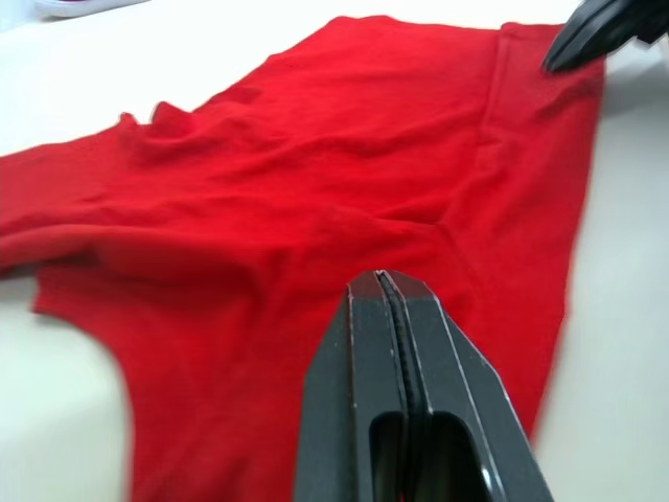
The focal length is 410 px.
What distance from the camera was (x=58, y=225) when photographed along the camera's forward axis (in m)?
0.188

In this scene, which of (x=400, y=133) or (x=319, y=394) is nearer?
(x=319, y=394)

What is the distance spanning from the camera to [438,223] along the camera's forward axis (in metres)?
0.195

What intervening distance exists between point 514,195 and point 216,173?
0.161m

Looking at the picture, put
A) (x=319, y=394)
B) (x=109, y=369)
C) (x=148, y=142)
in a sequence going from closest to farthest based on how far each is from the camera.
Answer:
(x=319, y=394), (x=109, y=369), (x=148, y=142)

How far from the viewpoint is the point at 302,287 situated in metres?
0.167

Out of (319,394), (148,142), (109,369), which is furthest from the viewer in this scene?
(148,142)

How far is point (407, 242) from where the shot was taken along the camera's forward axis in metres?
0.180

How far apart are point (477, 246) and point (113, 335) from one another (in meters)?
0.161

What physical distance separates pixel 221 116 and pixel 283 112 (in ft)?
0.147

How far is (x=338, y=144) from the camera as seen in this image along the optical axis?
24.3 centimetres

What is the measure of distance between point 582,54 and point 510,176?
12.1 centimetres

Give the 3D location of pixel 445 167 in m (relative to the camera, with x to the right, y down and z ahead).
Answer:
(0.063, -0.046, 0.231)

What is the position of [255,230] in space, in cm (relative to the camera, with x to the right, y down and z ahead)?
(-3.7, -0.9, 19.5)

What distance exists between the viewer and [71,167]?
0.803 feet

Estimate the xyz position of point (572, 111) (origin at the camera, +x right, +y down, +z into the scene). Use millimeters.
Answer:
(149, -87, 254)

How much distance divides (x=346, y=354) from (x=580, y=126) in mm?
250

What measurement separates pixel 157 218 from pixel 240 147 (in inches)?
2.83

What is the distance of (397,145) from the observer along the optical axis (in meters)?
0.249

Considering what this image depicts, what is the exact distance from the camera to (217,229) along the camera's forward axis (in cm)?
19.7

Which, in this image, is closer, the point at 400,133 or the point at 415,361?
the point at 415,361

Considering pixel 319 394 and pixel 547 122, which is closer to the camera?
pixel 319 394

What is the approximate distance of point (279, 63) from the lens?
0.359m
